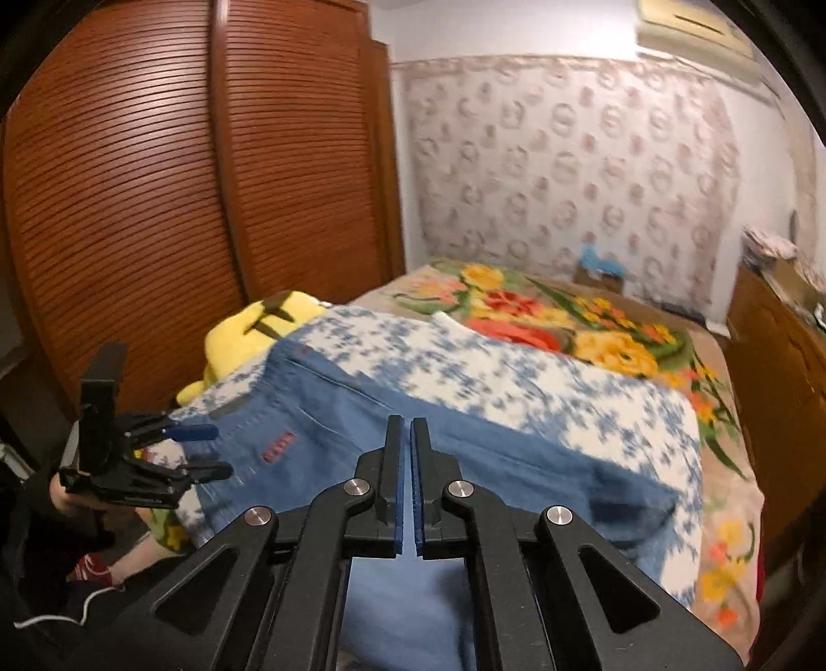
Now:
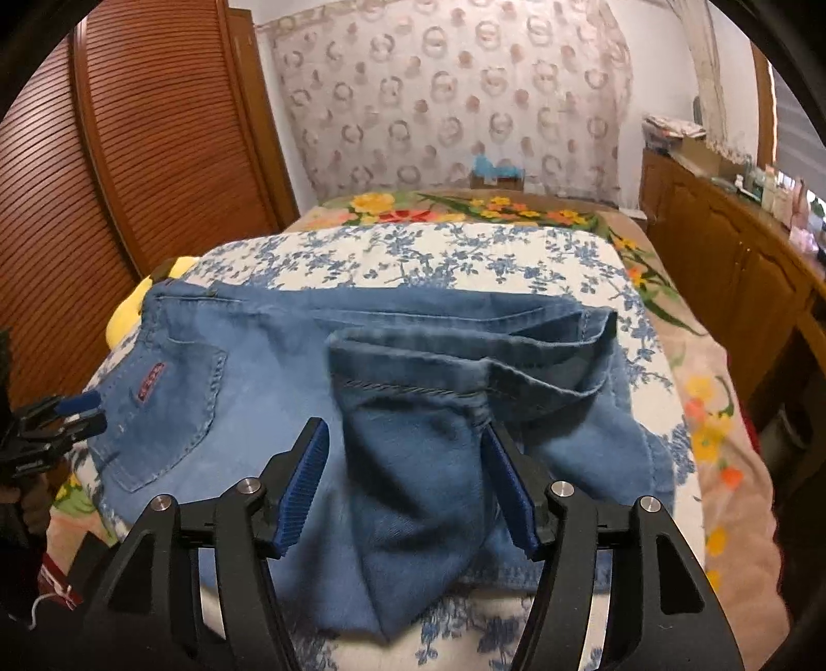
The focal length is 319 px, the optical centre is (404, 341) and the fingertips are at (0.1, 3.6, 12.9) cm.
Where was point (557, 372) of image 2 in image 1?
[624, 539]
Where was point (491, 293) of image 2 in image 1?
[596, 460]
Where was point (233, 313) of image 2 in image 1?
[378, 418]
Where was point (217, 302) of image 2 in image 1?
[360, 397]
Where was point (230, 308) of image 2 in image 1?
[376, 412]
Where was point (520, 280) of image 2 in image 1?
[617, 443]
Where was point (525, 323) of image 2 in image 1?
[614, 496]
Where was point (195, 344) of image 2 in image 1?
[336, 434]
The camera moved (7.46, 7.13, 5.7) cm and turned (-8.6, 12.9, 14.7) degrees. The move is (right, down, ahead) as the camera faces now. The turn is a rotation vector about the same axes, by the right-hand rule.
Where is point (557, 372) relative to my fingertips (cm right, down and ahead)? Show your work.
Match in image 1: (624, 539)
Lens distortion: too large to triangulate
Depth by eye ≈ 16.2 cm
Right of the camera ≈ 8.5 cm
Down from the camera ≈ 1.7 cm
Offset = (right, down, depth) − fingertips = (8.5, 1.7, 16.2) − (0.1, 3.6, 12.9) = (8.4, -1.9, 3.3) cm
Would closing now pinch that exact spot? no
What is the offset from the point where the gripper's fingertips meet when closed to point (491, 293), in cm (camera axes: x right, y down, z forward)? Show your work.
Match in image 1: (596, 460)
Lens distortion: too large to triangulate
Depth by eye ≈ 25.9 cm
Right of the camera ≈ 7.3 cm
Down from the camera ≈ -4.0 cm
Offset = (right, down, depth) − fingertips = (7.3, -4.0, 25.9) − (0.1, 3.6, 12.9) = (7.2, -7.6, 13.0) cm
Would closing now pinch that exact spot? no
